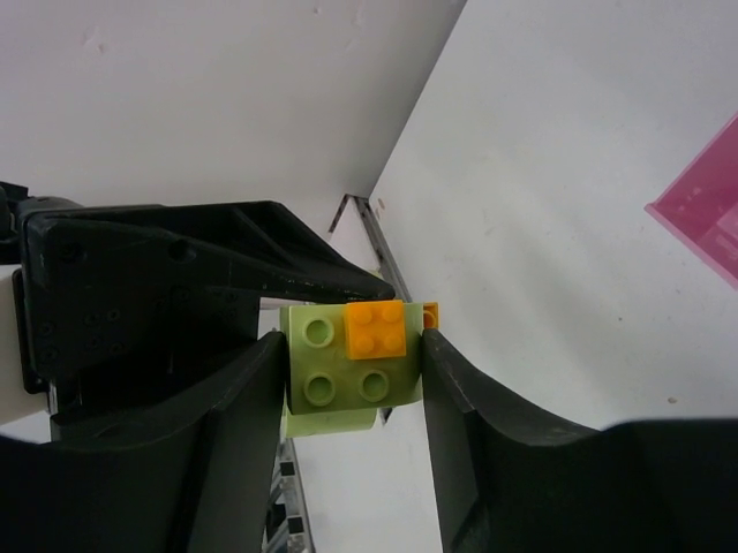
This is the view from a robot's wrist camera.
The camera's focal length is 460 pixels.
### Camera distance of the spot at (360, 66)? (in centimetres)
It's roughly 71.1 centimetres from the lens.

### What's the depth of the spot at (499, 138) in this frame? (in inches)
Roughly 20.3 inches from the viewpoint.

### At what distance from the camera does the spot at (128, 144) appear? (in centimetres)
Roughly 68.6 centimetres.

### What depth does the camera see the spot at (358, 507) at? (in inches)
27.8 inches.

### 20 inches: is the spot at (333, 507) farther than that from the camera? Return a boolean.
True

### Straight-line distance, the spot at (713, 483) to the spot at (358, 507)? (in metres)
Straight line: 0.757 metres.

